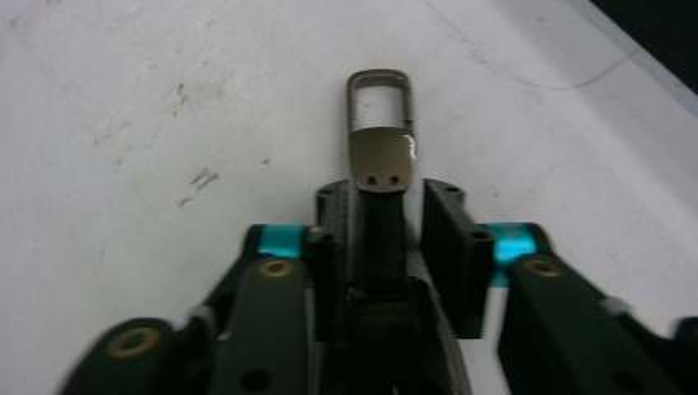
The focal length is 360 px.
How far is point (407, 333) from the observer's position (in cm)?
7.1

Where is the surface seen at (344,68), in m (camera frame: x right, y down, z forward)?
(-0.001, -0.045, 0.124)

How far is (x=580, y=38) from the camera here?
4.84 inches

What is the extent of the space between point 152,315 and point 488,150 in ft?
0.385

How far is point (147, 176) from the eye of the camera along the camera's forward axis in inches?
4.67

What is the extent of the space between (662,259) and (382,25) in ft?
0.381

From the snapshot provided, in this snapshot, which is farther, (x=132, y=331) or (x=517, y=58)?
(x=517, y=58)

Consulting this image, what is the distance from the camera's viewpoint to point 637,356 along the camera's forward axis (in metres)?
0.048

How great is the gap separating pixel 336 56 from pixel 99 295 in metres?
0.110

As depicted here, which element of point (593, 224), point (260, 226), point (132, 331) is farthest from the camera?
point (593, 224)

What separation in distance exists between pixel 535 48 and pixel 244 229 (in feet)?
0.380

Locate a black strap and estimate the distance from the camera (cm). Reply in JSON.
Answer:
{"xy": [382, 239], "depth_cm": 8.4}

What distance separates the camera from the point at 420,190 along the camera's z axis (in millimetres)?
109

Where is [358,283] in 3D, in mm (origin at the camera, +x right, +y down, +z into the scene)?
(2, 19, 80)

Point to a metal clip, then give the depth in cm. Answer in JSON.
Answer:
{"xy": [379, 135], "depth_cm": 9.5}

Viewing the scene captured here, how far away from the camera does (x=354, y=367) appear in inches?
2.74

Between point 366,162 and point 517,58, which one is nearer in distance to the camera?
point 366,162

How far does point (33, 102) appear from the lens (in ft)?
0.415

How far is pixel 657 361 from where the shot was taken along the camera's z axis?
50 mm
